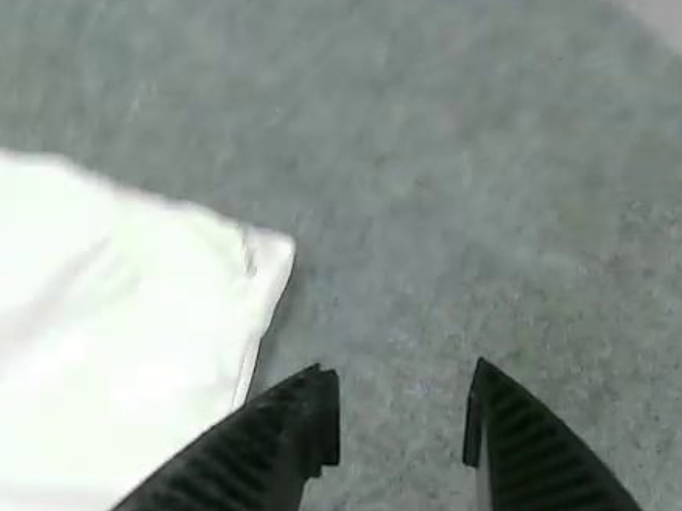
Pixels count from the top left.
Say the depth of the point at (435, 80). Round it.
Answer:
34 centimeters
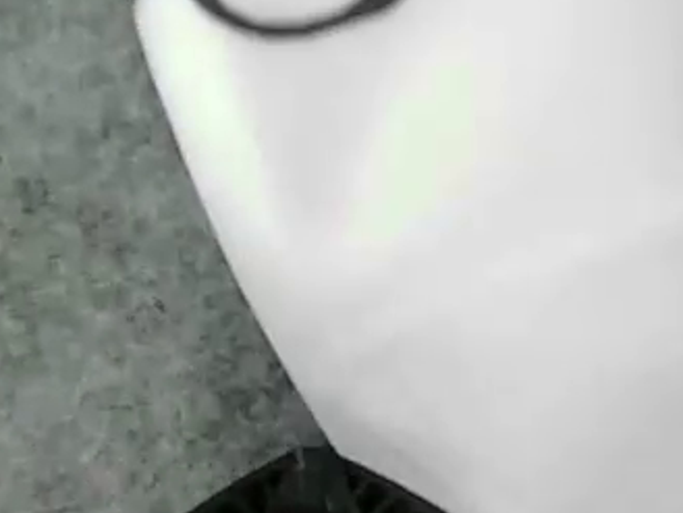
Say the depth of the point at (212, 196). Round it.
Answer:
12 centimeters
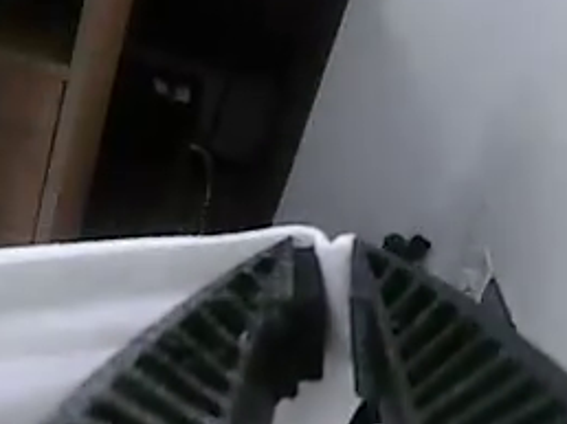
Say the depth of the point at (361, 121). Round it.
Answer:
184 centimeters
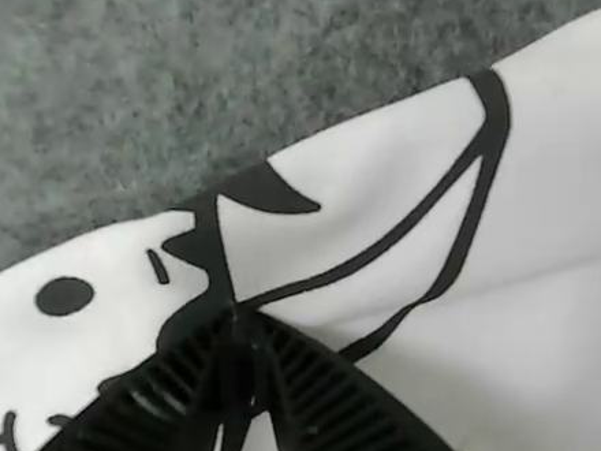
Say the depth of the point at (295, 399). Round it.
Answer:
10 centimeters
